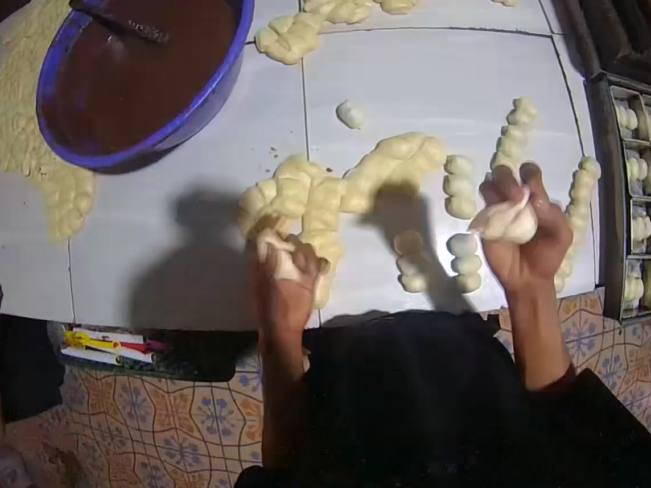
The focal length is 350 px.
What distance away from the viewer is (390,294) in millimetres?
520

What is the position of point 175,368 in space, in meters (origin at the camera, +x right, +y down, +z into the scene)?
(-0.341, 0.288, 0.712)

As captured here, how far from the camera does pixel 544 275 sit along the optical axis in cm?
27.3

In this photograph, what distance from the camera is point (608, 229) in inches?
18.61

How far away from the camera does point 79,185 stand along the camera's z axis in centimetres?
54.6

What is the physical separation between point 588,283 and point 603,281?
4.6 centimetres

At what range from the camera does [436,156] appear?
506 millimetres

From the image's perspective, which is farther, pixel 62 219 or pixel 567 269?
pixel 62 219

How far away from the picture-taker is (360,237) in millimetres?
519

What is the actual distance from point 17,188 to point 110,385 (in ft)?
4.460

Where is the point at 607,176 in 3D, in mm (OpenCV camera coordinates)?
(507, -112, 469)

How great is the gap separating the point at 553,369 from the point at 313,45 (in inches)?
23.48

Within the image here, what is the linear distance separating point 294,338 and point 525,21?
0.694 metres

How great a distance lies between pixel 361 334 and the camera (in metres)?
0.472

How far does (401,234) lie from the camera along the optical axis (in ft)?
1.642

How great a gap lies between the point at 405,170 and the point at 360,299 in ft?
0.673

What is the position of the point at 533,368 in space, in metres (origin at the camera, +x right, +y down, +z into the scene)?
(0.228, 0.141, 0.318)

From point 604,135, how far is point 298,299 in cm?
59.9

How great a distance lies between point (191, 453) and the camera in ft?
4.765
